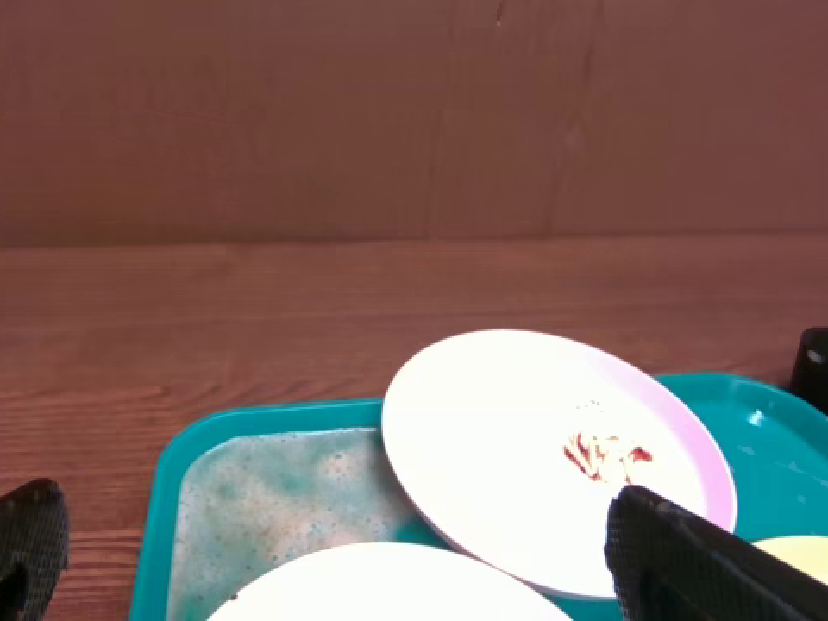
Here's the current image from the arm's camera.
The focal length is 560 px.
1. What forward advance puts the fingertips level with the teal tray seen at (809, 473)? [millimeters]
184 millimeters
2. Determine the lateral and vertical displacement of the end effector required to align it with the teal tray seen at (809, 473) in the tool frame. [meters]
right by 0.280 meters, down by 0.159 meters
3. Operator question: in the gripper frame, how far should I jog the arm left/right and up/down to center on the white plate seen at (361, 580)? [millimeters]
right by 9 millimeters, down by 111 millimeters
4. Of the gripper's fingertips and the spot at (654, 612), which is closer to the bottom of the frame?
the spot at (654, 612)
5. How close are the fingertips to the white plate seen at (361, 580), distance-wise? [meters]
0.134 meters
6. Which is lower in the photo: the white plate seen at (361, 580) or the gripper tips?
the white plate seen at (361, 580)
